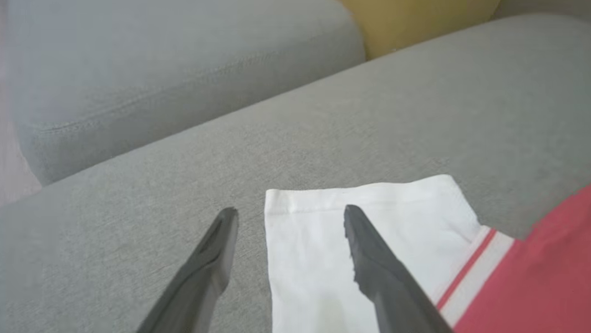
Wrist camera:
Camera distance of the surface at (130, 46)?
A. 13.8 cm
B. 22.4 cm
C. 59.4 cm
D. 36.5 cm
D. 36.5 cm

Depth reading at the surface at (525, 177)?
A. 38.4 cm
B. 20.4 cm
B. 20.4 cm

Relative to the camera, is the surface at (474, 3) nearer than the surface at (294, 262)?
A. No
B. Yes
A. No

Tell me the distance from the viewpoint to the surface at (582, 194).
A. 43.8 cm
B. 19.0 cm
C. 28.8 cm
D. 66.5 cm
B. 19.0 cm

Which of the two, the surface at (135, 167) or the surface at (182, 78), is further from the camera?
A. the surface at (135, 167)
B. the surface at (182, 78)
B. the surface at (182, 78)

